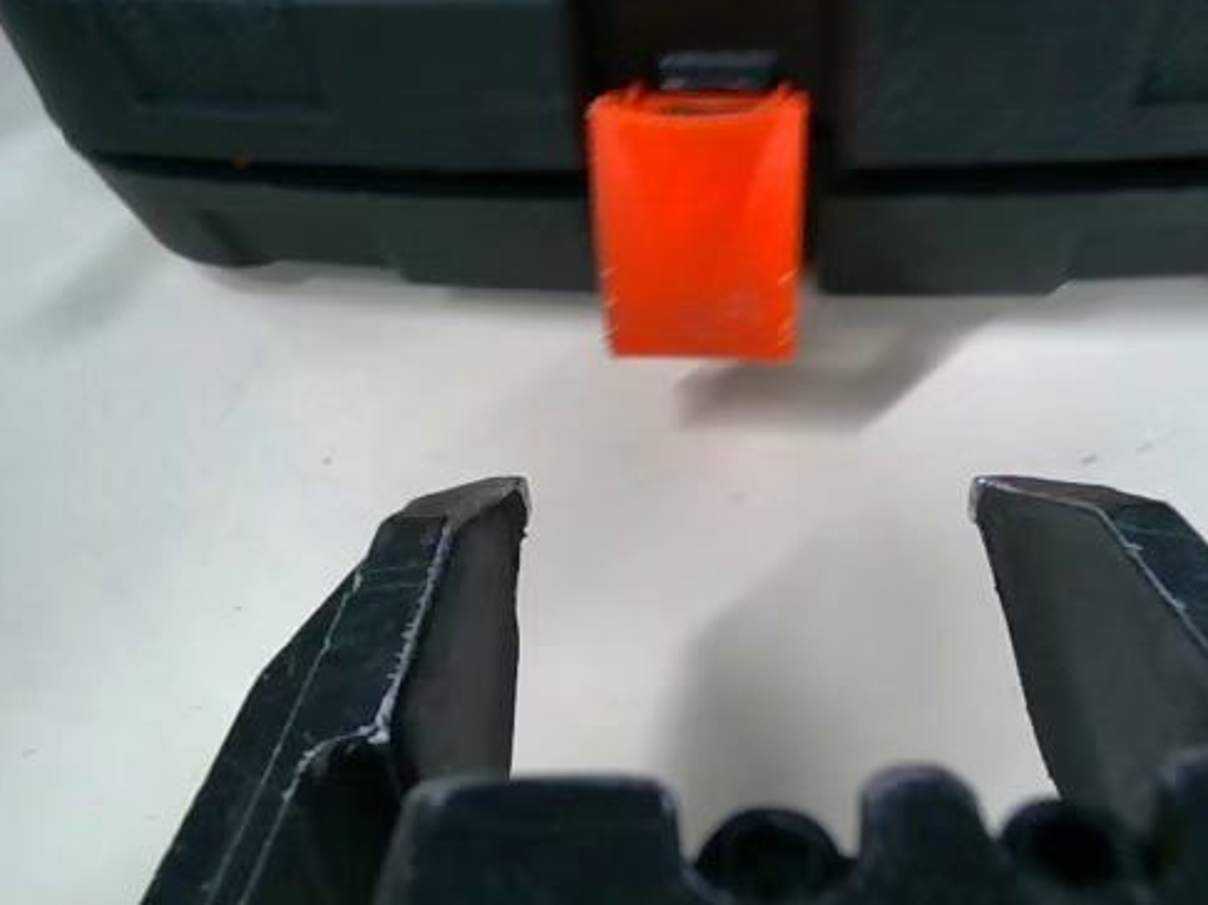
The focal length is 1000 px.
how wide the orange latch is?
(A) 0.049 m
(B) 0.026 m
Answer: (B) 0.026 m
